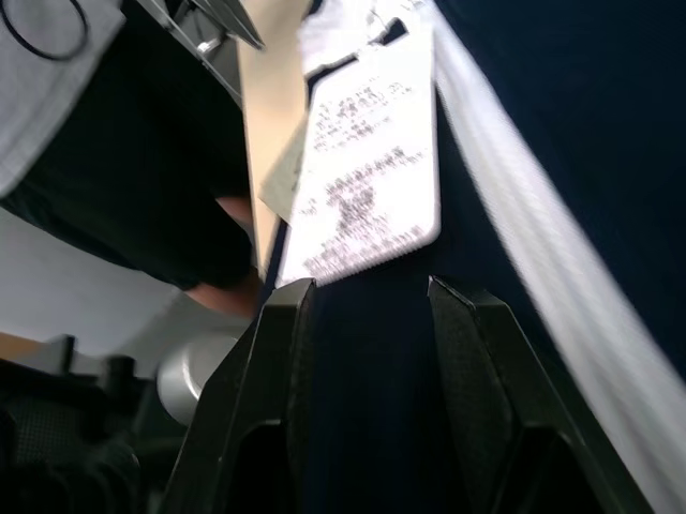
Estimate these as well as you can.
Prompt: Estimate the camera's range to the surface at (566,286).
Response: 3.6 in

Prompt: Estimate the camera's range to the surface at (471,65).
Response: 5.4 in

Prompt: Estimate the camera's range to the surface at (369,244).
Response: 4.6 in

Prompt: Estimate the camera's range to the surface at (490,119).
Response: 4.8 in

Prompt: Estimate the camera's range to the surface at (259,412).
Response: 2.1 in

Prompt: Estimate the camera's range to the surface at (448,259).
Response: 4.0 in

